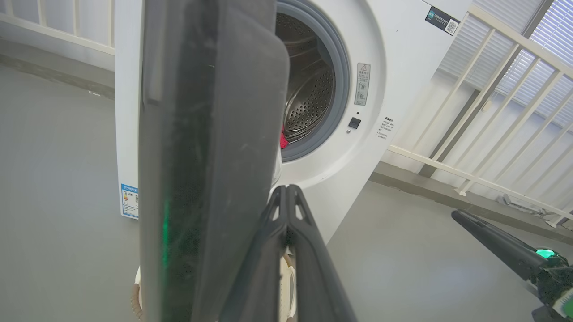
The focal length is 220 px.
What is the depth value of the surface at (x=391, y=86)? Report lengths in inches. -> 17 in.
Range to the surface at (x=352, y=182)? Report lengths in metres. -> 0.55 m.
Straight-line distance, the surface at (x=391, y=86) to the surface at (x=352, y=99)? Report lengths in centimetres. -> 8 cm.
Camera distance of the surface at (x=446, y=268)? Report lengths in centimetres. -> 88 cm.
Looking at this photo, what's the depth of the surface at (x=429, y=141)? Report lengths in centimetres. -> 145 cm.
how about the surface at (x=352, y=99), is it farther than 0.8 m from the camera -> No.
